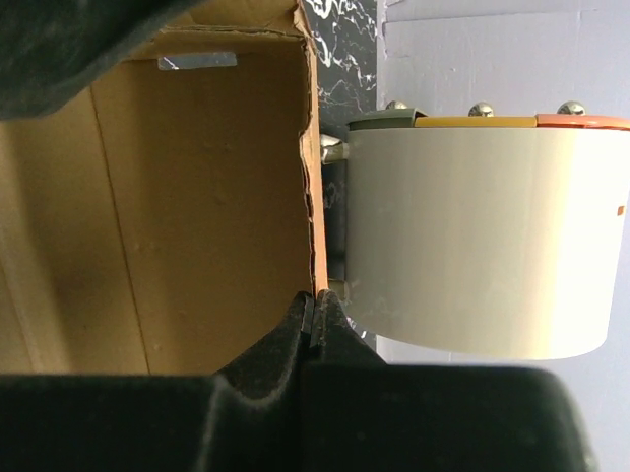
| width (the white cylinder) | 20.7cm |
| farthest of the white cylinder and the cardboard | the white cylinder |
